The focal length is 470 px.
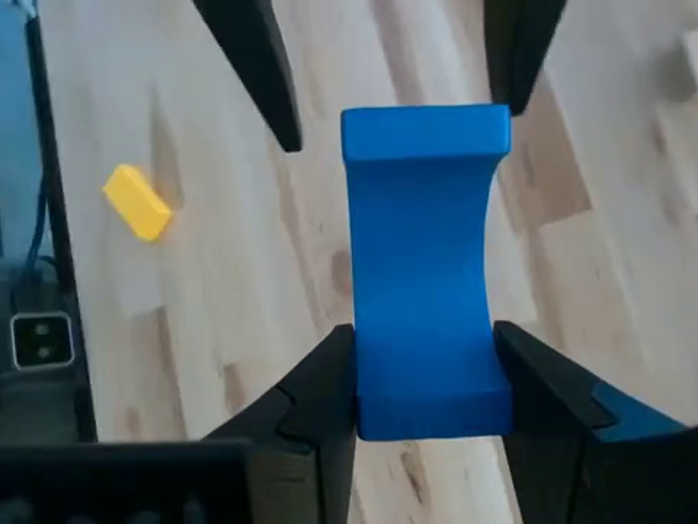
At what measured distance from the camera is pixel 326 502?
73mm

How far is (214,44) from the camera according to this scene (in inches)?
14.68

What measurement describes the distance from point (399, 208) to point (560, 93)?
0.701ft

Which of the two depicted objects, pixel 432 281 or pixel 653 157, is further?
pixel 653 157

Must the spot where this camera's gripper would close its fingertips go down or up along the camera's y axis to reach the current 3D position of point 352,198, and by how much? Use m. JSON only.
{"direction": "up", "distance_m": 0.032}

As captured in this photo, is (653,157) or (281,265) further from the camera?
(281,265)

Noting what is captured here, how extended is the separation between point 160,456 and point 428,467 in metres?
0.271

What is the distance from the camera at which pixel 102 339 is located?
15.76 inches

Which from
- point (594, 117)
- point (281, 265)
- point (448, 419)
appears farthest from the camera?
point (281, 265)

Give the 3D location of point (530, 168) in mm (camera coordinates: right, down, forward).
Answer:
(104, -54, 264)

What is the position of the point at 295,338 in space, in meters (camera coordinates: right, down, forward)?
(-0.035, 0.052, 0.322)

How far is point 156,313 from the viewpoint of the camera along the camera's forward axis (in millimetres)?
377

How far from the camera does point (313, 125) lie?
0.328m

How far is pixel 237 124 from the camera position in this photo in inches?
14.06

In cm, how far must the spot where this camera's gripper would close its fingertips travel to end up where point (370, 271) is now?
2.3

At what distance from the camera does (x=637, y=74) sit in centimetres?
24.4

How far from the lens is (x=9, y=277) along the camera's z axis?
0.418 m

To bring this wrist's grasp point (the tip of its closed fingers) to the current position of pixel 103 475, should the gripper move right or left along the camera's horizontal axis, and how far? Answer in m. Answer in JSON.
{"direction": "left", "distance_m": 0.036}

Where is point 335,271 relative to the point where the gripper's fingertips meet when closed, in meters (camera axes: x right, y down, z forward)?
(-0.026, -0.013, 0.204)

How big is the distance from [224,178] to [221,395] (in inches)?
6.25

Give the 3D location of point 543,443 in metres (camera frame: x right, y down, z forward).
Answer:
(0.030, 0.028, 0.071)

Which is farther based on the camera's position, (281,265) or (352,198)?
(281,265)

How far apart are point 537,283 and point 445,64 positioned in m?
0.146

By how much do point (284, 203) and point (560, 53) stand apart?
0.646 ft

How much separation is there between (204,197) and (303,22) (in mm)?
147

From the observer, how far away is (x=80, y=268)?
41.8cm

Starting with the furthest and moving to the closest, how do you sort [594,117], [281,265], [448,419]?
[281,265], [594,117], [448,419]
